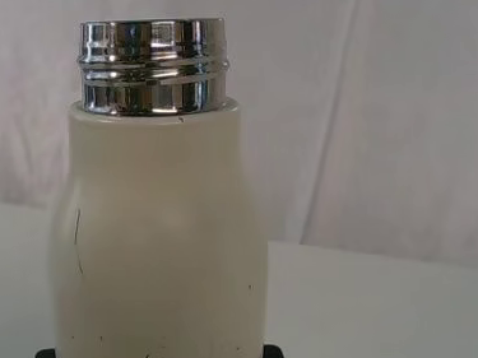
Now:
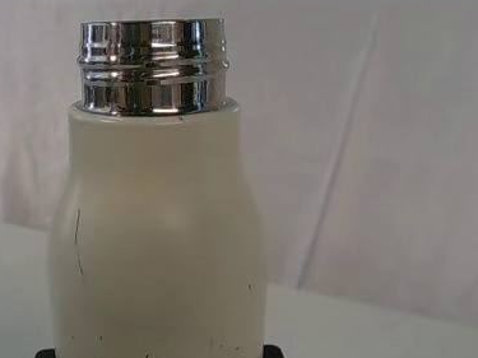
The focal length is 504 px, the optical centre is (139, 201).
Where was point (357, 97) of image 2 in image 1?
[348, 45]
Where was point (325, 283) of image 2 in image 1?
[327, 238]
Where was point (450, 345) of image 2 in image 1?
[456, 287]
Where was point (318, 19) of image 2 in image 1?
out of view
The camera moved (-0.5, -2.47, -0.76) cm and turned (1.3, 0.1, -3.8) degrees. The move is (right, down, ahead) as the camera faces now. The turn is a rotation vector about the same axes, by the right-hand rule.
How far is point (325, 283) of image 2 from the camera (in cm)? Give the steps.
Same point in image 1: (327, 238)
Lens distortion: small
With the camera's turn undone = (327, 238) rotated by (-1.3, -0.1, 3.8) degrees = (323, 262)
Disparity in y = 262 - 283 = -21 px
Pixels from centre = 262 - 201 = 61 px
Depth = (focal length * move down - pixels from centre * move ahead) / disparity = (504 * (-2.47) - 61 * (-0.76)) / (-21) = (-1244.88 - (-46.36)) / (-21) = -1198.52 / (-21) = 57.1 cm
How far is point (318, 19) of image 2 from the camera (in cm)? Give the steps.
Same point in image 1: out of view, so can't triangulate
Estimated depth: about 50.5 cm
